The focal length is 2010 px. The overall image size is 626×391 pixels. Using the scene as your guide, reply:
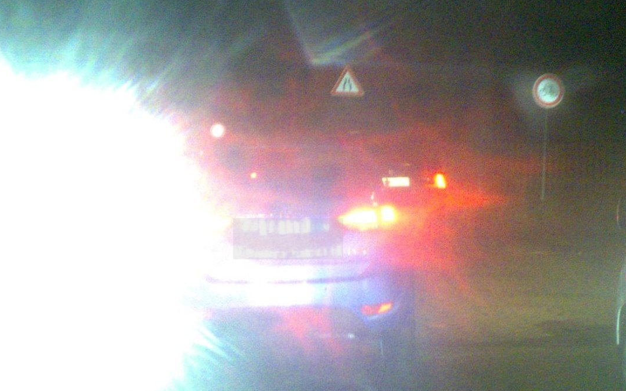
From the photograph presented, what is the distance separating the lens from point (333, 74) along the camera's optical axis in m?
49.7

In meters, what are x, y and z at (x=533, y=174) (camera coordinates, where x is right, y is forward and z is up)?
(3.97, 36.01, 0.38)

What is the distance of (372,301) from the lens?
12.5 meters

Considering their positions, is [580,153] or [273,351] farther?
[580,153]

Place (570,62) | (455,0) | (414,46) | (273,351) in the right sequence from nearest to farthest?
(273,351), (570,62), (455,0), (414,46)

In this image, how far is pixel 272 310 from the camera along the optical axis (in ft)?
41.1

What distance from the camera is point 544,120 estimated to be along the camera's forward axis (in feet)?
118

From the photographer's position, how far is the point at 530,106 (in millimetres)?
35991

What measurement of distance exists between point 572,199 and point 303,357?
24.0 meters

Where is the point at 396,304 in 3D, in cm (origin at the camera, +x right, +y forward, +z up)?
(52, 1253, -68)

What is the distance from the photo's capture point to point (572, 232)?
117ft

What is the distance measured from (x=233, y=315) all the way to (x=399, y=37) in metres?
37.6

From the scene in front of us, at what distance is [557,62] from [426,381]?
942 inches

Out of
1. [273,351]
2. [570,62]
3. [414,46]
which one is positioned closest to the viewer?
[273,351]

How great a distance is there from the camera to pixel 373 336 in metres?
12.5

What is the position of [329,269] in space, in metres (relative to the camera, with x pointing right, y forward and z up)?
(0.10, 12.51, -0.46)

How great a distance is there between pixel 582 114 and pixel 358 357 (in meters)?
23.9

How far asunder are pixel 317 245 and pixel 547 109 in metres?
23.8

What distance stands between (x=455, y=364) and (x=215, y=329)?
151 centimetres

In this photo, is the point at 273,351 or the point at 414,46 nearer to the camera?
the point at 273,351

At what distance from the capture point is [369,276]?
12.6m

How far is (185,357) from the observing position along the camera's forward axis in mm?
12468

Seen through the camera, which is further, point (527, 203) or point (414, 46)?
point (414, 46)
